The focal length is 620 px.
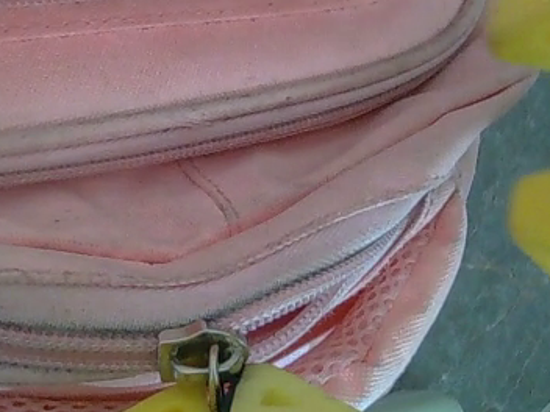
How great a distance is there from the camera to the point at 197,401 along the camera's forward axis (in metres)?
0.083

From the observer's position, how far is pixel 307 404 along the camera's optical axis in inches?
3.19

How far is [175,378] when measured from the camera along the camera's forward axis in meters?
0.088

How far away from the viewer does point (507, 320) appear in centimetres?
46.5

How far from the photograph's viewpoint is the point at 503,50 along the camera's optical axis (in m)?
0.089

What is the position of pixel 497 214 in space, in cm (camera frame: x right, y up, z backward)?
(16.4, -0.6, -47.3)

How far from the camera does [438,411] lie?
35.9 cm

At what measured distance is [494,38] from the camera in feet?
0.293

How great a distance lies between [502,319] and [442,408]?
0.125 m

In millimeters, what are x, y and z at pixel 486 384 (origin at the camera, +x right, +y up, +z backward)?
(146, -123, -446)

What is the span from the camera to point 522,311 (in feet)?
1.560

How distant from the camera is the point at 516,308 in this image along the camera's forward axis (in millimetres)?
473

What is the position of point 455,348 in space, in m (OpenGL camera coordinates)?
(0.121, -0.096, -0.433)
